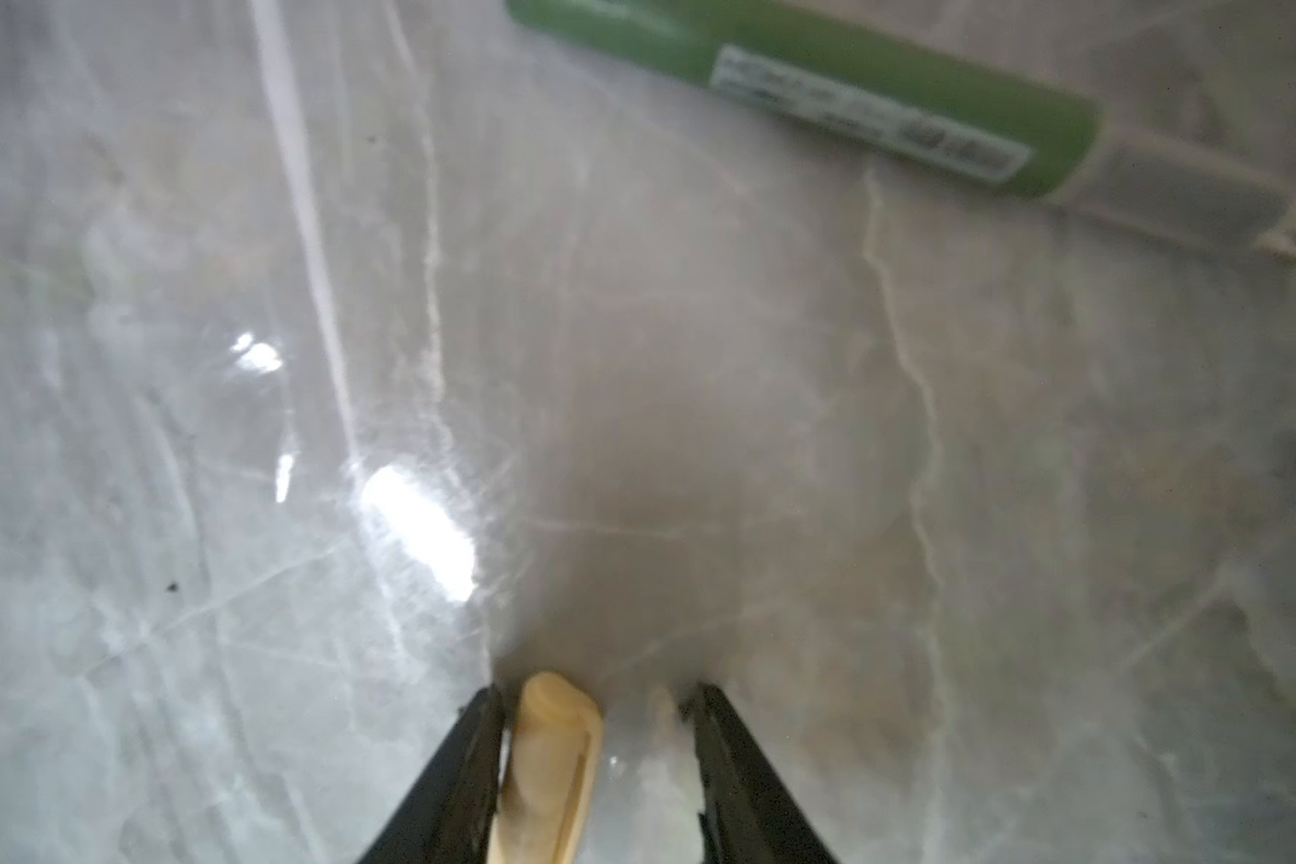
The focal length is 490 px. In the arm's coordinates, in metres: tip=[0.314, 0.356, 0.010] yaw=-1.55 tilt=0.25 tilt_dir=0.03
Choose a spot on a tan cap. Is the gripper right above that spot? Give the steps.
Tan cap: pixel (553, 731)
Going straight down, the gripper lands at: (595, 717)
Gap right in the image ~ -0.007 m
Gap up in the image ~ 0.001 m
Image right, in the arm's axes = (cos(yaw), sin(yaw)) = (cos(-1.55), sin(-1.55)) = (0.021, -1.000)
Image up, in the arm's axes = (-sin(yaw), cos(yaw)) = (1.000, 0.021)
Move = gap right * image right + gap up * image up = -0.007 * (0.021, -1.000) + 0.001 * (1.000, 0.021) = (0.001, 0.007) m
New position = tip + move = (0.314, 0.356) + (0.001, 0.007) = (0.315, 0.363) m
Length of the move = sqrt(0.001**2 + 0.007**2) = 0.007 m
Lined up (within 0.02 m)? 0.007 < 0.02, so yes
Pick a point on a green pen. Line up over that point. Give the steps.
Green pen: pixel (880, 99)
Going straight down, the gripper lands at: (595, 717)
Gap right in the image ~ 0.038 m
Gap up in the image ~ 0.097 m
Image right, in the arm's axes = (cos(yaw), sin(yaw)) = (cos(-1.55), sin(-1.55)) = (0.021, -1.000)
Image up, in the arm's axes = (-sin(yaw), cos(yaw)) = (1.000, 0.021)
Move = gap right * image right + gap up * image up = 0.038 * (0.021, -1.000) + 0.097 * (1.000, 0.021) = (0.098, -0.036) m
New position = tip + move = (0.314, 0.356) + (0.098, -0.036) = (0.412, 0.320) m
Length of the move = sqrt(0.098**2 + (-0.036)**2) = 0.104 m
Lined up already (within 0.02 m)? 0.104 >= 0.02, so no
